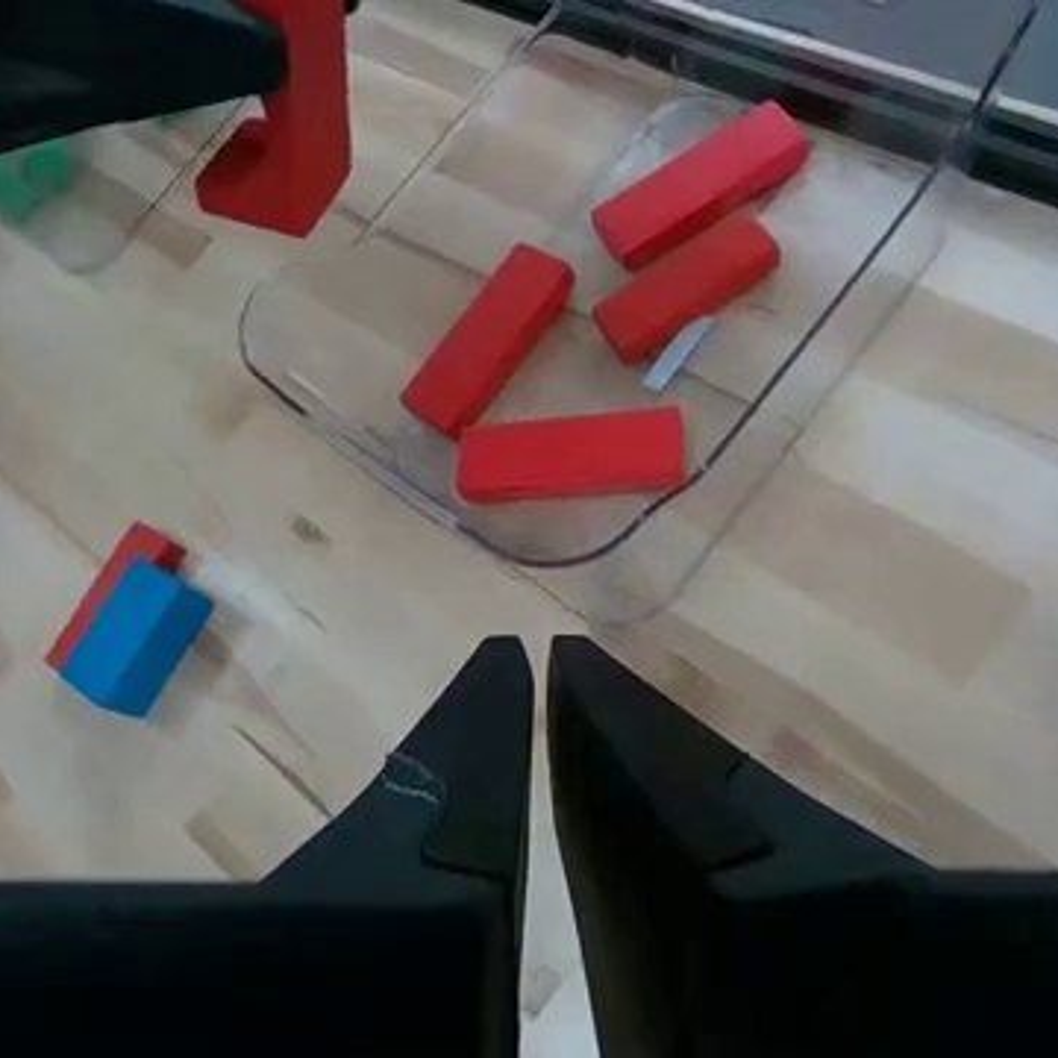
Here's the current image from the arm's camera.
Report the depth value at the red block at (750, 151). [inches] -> Approximately 15.7 inches.
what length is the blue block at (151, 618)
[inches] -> Approximately 2.4 inches.
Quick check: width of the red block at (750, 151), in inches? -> Approximately 1.3 inches.
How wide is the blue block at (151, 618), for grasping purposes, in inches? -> Approximately 1.5 inches.
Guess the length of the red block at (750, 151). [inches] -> Approximately 3.6 inches.
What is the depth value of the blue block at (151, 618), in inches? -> Approximately 15.8 inches.
